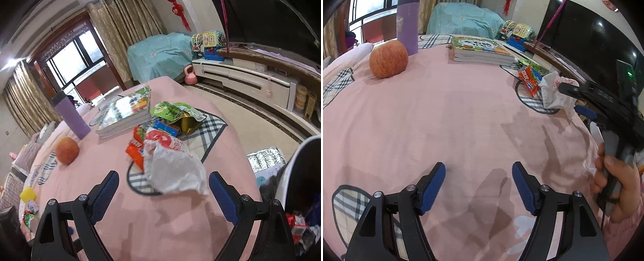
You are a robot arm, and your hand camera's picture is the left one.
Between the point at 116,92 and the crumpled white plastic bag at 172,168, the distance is 3.43m.
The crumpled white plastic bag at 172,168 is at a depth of 0.11m.
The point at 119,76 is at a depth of 2.02m.
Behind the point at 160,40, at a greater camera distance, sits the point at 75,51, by 0.85m.
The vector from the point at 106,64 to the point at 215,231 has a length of 3.87m.
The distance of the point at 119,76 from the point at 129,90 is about 1.90m.
